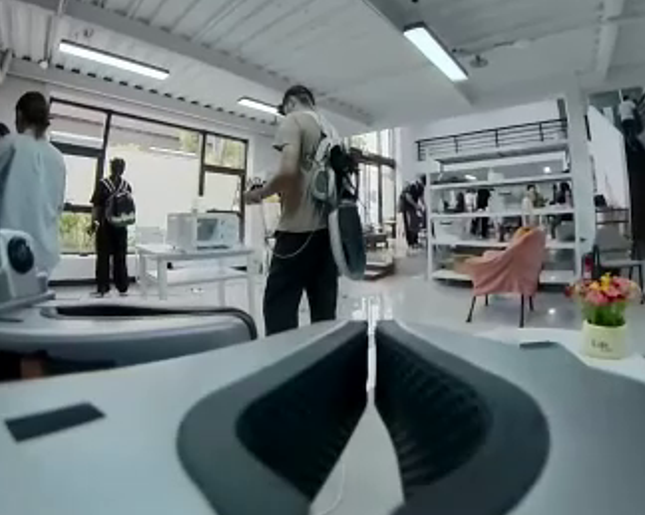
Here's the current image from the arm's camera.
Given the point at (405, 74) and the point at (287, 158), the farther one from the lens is the point at (405, 74).
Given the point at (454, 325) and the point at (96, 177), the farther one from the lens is the point at (96, 177).
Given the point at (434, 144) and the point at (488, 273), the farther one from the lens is the point at (434, 144).
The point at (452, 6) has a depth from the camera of 1.89 meters.
